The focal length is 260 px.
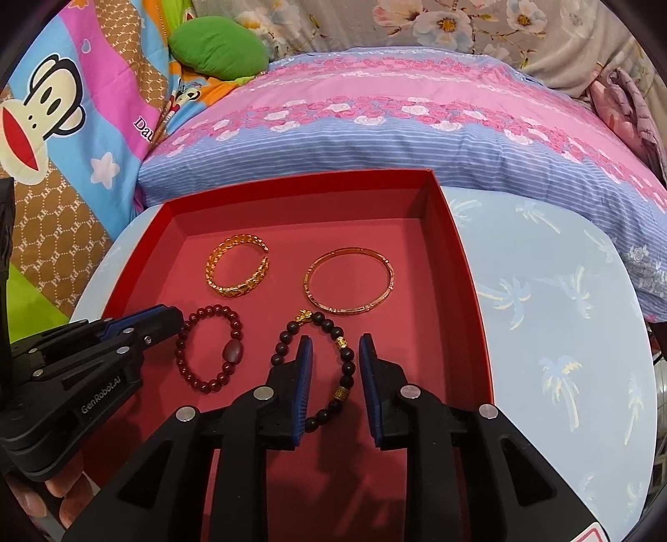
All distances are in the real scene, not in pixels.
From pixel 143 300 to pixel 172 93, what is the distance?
55.5 centimetres

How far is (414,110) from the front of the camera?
0.275 meters

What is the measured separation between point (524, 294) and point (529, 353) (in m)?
0.045

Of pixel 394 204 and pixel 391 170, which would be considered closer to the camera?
pixel 391 170

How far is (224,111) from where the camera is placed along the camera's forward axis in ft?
1.268

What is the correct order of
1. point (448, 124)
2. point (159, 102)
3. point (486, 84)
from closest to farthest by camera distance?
1. point (448, 124)
2. point (159, 102)
3. point (486, 84)

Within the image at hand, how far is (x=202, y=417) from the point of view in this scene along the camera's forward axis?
0.065 metres

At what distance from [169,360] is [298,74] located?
689 mm

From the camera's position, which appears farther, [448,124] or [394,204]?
[448,124]

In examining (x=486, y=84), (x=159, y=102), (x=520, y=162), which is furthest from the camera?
(x=486, y=84)

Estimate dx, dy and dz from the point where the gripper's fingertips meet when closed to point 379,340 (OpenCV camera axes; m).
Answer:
(0.026, -0.001, 0.021)

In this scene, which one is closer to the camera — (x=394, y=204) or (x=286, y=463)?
(x=286, y=463)

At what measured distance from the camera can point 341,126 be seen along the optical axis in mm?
259

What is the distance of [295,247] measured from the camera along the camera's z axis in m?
0.203

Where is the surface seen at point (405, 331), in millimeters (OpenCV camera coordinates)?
(43, 31, 151)

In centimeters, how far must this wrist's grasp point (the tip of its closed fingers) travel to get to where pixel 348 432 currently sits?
4.6

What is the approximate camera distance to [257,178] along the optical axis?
29.8 cm

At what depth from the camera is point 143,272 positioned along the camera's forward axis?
0.582 feet

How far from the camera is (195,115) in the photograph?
431 mm

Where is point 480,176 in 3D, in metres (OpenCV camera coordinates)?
(0.158, -0.112, 0.232)

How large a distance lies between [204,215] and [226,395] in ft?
0.523

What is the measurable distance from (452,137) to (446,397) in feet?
0.819

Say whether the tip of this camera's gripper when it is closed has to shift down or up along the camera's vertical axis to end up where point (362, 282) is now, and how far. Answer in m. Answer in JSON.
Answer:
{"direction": "up", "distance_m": 0.035}

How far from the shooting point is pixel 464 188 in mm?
244

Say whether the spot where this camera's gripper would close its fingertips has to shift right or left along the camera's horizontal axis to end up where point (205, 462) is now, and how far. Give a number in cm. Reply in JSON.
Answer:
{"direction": "left", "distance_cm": 3.9}

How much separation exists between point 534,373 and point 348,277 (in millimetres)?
144

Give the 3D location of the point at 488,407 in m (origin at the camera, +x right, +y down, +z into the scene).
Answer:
(0.050, 0.041, 0.066)
